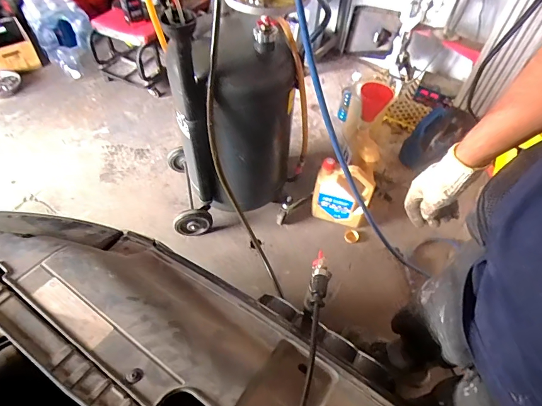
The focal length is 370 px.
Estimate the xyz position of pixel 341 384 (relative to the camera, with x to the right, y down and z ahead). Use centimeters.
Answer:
(10.2, 26.3, 54.1)

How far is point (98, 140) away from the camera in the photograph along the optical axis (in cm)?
204.6

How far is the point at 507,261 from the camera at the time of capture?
36.8 cm

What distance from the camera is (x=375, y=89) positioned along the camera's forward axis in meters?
1.328

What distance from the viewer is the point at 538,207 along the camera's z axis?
0.326 m

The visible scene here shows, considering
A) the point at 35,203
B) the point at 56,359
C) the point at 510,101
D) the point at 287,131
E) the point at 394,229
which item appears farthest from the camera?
the point at 35,203

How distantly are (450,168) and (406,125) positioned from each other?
4.736 feet

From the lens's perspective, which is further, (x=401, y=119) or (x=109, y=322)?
(x=401, y=119)

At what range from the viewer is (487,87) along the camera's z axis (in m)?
1.598

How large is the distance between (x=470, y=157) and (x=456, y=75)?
174.9cm

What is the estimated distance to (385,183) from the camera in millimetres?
1694

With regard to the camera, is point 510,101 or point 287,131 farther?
point 287,131

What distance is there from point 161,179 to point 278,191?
1.863ft

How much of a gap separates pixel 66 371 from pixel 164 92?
2.082m

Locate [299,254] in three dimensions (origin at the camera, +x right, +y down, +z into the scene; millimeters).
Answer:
(107, 196, 1425)

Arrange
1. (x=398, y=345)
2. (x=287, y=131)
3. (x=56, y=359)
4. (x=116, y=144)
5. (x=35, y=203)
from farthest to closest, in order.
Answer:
(x=116, y=144) > (x=35, y=203) > (x=287, y=131) > (x=398, y=345) > (x=56, y=359)

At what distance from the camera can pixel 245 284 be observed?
4.444 feet

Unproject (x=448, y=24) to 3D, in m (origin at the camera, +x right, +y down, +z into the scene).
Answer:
(0.796, -0.799, 1.677)

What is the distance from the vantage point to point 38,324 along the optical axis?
545 mm

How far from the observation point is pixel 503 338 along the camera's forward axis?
412 mm

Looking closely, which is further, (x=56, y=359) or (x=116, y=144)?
(x=116, y=144)

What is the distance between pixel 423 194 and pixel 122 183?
5.007 feet

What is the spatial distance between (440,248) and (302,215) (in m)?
0.543
